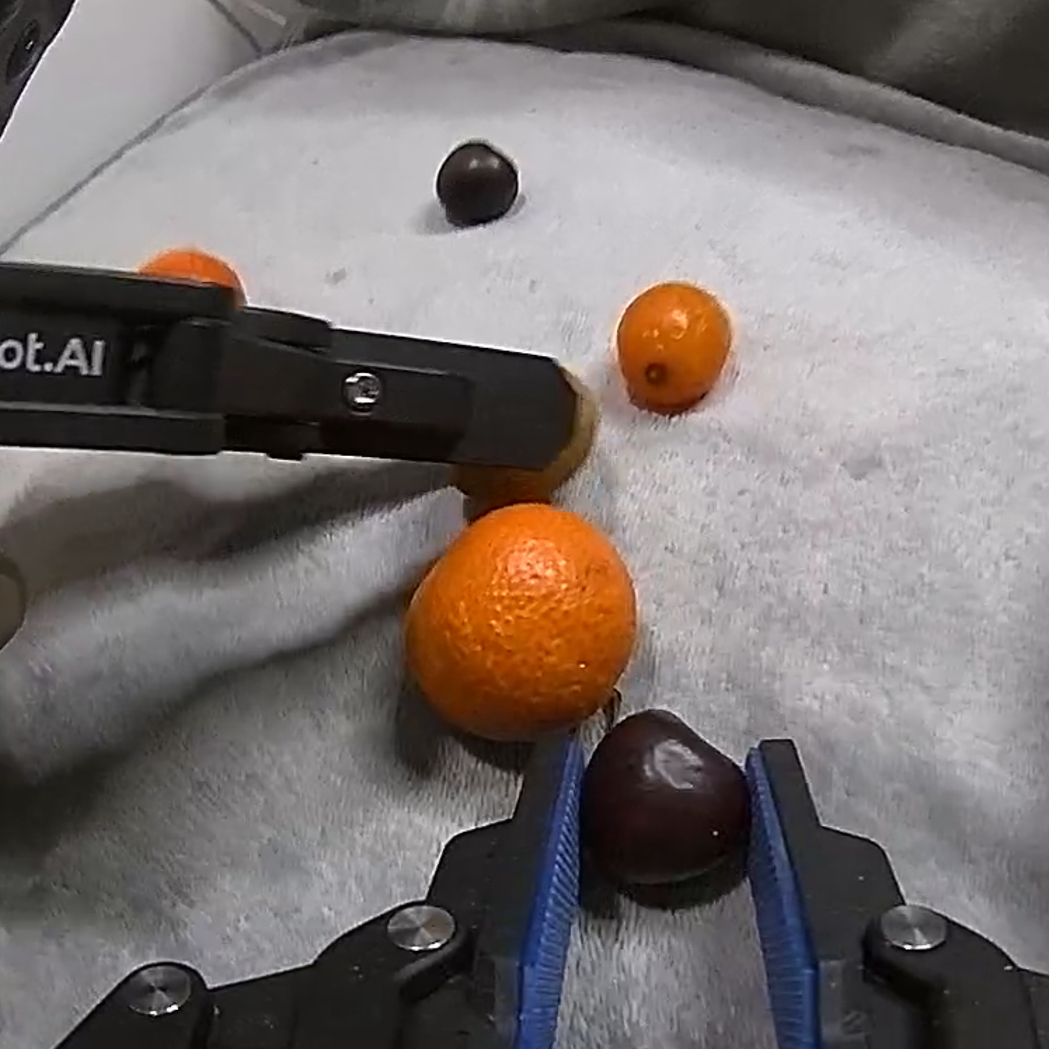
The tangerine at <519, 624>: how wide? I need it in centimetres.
3.6 cm

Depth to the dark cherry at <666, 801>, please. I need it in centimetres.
11.2 cm

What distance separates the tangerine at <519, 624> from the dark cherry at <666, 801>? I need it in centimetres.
3.2 cm

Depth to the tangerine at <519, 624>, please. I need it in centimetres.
12.0 cm

